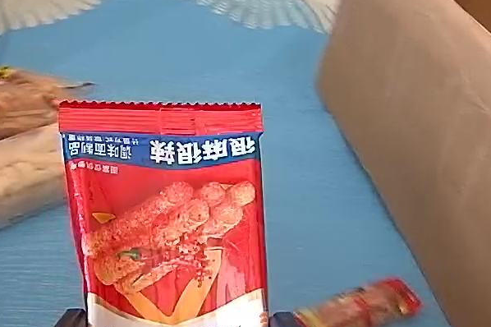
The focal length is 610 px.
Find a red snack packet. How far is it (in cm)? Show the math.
Pixel: (171, 287)
Edges: (86, 301), (266, 294)
Span in pixels = √((266 - 86)² + (301 - 294)²) = 180 px
Real span ≈ 4.6 cm
Depth = focal length × real span / span in pixels = 610 × 4.6 / 180 = 15.6 cm
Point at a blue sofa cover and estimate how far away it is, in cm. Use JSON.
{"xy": [185, 57], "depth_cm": 45.9}
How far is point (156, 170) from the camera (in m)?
0.170
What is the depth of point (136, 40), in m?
0.475
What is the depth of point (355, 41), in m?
0.375
